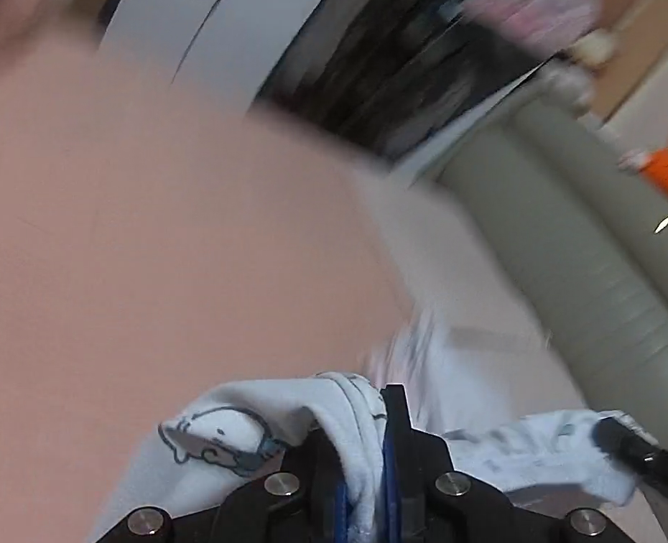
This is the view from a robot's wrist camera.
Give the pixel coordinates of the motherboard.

motherboard not found

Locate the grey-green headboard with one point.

<600, 258>

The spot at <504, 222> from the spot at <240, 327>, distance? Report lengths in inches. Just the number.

34.1

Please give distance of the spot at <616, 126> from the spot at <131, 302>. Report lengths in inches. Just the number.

51.7

